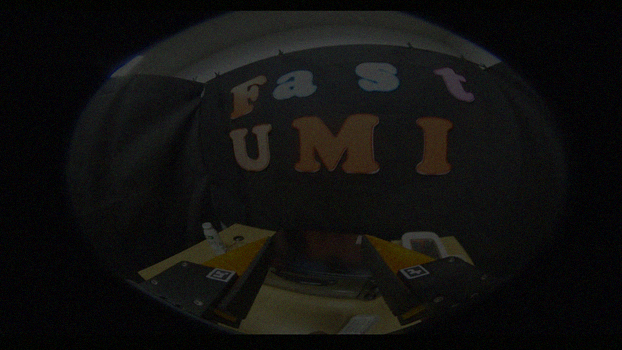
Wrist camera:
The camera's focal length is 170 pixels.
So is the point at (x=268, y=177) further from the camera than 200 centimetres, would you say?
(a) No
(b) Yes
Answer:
(a)
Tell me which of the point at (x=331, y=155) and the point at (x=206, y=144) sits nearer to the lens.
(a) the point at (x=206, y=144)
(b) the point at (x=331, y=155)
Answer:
(b)
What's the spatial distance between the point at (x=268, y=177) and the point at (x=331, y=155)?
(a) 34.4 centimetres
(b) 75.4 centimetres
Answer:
(a)
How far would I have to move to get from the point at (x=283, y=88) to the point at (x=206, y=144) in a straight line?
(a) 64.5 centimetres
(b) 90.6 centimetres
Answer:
(a)
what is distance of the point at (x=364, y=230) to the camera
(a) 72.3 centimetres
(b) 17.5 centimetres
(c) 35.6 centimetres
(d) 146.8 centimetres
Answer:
(a)
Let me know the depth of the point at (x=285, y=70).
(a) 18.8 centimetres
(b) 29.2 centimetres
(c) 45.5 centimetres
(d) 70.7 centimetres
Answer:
(d)
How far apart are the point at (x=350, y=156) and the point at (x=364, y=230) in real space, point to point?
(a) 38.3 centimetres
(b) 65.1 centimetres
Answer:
(a)
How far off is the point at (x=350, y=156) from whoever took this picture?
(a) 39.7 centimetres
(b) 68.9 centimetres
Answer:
(b)
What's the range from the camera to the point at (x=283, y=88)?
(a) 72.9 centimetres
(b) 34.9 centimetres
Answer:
(a)
